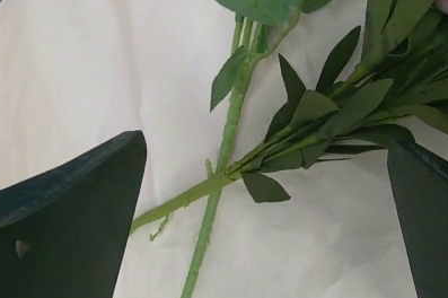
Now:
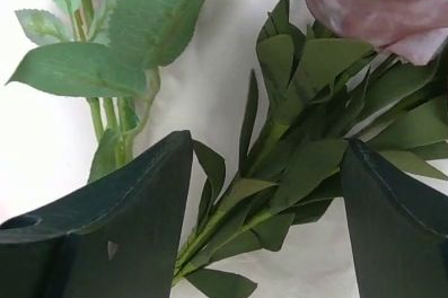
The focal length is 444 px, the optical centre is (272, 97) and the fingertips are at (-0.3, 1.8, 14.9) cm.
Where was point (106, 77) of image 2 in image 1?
[260, 1]
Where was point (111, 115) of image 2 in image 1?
[247, 37]
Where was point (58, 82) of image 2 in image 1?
out of view
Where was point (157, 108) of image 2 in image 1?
[282, 47]
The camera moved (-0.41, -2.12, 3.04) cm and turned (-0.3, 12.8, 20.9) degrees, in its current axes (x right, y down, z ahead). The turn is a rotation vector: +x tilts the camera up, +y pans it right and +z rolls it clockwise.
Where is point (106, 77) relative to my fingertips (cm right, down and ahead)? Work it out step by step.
In image 1: (260, 1)
Lens distortion: small
With the camera's turn undone = (260, 1) rotated by (0.3, -12.8, -20.9) degrees = (125, 24)
Parallax in y = 24 - 77 = -53 px
Pixels from centre = 24 - 97 = -73 px
Depth = (focal length · move down - pixels from centre · move ahead) / parallax = (444 · (-2.12) - (-73) · 3.04) / (-53) = (-941.28 - (-221.92)) / (-53) = -719.36 / (-53) = 13.6 cm
Right of the camera = (x - centre x) · depth / focal length = (106 - 272) · 13.6 / 444 = -5.1 cm
Down from the camera = (y - centre y) · depth / focal length = (77 - 97) · 13.6 / 444 = -0.6 cm
From the fingertips = (right, down, depth) - fingertips = (-5.1, -0.6, 13.6) - (-0.3, 1.8, 14.9) = (-4.8, -2.4, -1.3) cm
Between the fingers? no
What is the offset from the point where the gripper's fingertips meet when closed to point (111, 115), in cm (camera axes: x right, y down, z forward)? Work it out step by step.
In image 1: (247, 37)
Lens distortion: small
With the camera's turn undone = (247, 37) rotated by (0.3, -12.8, -20.9) degrees = (125, 64)
Parallax in y = 64 - 115 = -51 px
Pixels from centre = 64 - 97 = -33 px
Depth = (focal length · move down - pixels from centre · move ahead) / parallax = (444 · (-2.12) - (-33) · 3.04) / (-51) = (-941.28 - (-100.32)) / (-51) = -840.96 / (-51) = 16.5 cm
Right of the camera = (x - centre x) · depth / focal length = (111 - 272) · 16.5 / 444 = -6.0 cm
Down from the camera = (y - centre y) · depth / focal length = (115 - 97) · 16.5 / 444 = 0.7 cm
From the fingertips = (right, down, depth) - fingertips = (-6.0, 0.7, 16.5) - (-0.3, 1.8, 14.9) = (-5.7, -1.1, 1.6) cm
Between the fingers? no
